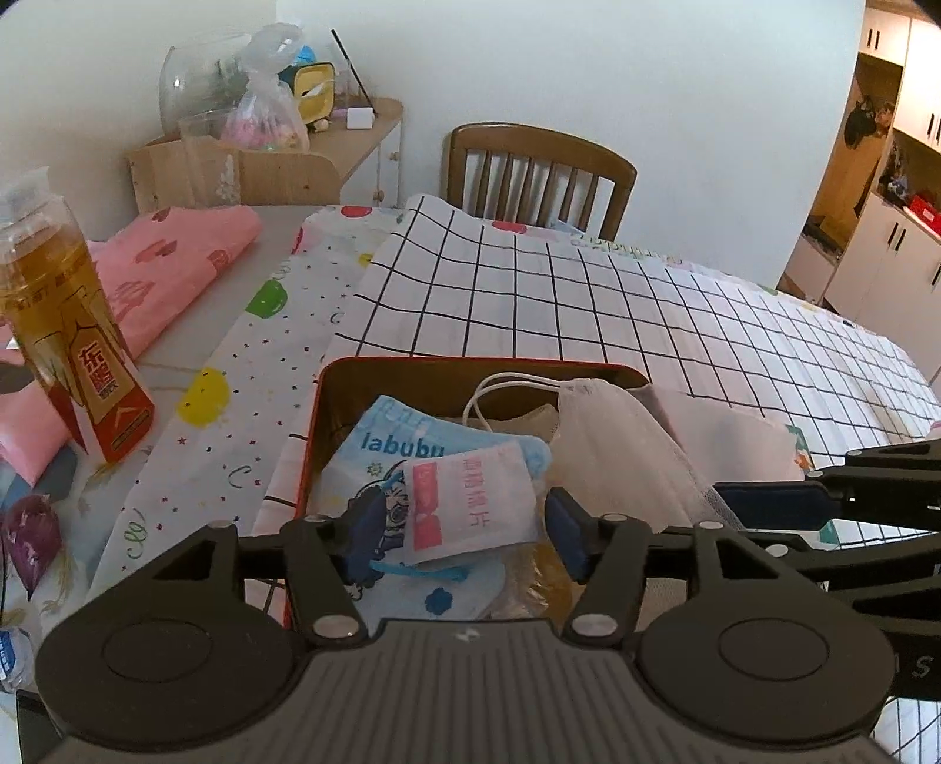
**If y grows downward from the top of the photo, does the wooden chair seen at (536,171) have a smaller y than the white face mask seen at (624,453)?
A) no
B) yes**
B)

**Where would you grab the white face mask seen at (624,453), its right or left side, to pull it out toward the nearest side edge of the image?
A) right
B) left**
A)

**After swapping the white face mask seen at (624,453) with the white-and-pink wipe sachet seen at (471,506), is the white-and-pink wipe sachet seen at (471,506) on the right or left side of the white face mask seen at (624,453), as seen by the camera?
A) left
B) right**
B)

